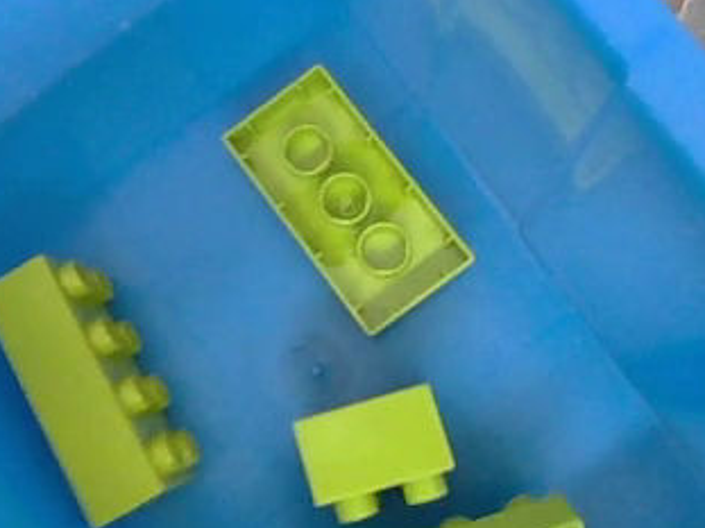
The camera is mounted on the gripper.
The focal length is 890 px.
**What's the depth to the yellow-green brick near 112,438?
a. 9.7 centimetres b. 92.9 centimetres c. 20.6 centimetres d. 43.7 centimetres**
c

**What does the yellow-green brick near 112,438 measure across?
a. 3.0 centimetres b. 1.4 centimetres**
a

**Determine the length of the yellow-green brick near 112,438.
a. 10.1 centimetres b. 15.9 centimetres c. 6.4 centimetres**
c

